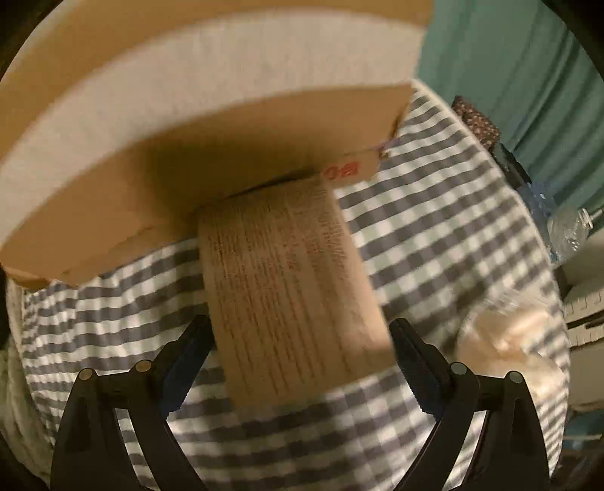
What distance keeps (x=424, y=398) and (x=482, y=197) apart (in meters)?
0.14

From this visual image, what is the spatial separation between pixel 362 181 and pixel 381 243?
1.57 inches

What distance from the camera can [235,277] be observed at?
0.09 m

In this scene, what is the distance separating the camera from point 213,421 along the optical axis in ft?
0.28

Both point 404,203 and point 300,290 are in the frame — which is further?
point 404,203

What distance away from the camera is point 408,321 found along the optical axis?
10.3 cm

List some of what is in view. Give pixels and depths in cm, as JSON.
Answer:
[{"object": "flat brown printed box", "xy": [291, 287], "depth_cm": 8.7}]

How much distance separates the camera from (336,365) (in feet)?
0.25

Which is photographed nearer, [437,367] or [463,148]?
[437,367]

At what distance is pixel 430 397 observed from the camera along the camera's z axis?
63mm

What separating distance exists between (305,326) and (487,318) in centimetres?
10.3

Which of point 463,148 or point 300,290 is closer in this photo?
point 300,290

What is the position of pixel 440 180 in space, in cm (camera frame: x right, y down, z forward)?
(9.5, -5.0, 13.3)

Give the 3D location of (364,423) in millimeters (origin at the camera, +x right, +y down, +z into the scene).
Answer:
(30, 80, 86)

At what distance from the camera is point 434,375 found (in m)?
0.07

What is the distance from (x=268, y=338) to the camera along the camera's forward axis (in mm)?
81

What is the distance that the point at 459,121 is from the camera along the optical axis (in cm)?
15.0

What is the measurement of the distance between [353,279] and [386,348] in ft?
0.10
